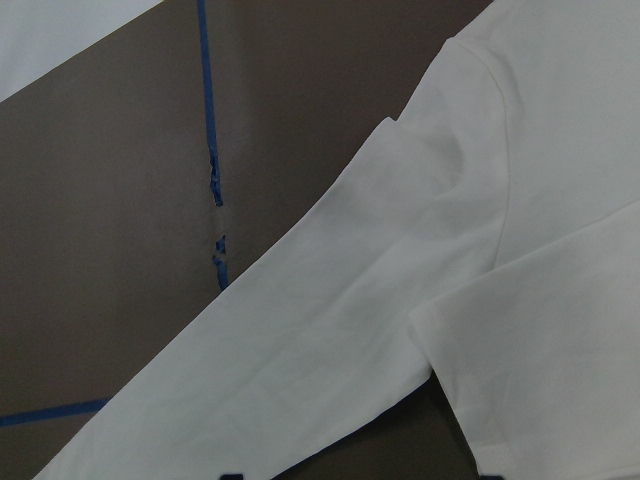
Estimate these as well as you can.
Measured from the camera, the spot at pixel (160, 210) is 43cm away.
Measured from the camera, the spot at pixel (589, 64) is 28cm away.
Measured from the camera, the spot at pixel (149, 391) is 38cm away.
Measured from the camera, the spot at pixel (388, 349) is 30cm away.
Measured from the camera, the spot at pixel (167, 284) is 40cm away.
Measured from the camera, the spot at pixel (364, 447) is 29cm away.
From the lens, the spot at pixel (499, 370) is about 27cm away.
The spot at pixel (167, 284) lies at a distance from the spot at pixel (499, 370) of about 27cm.
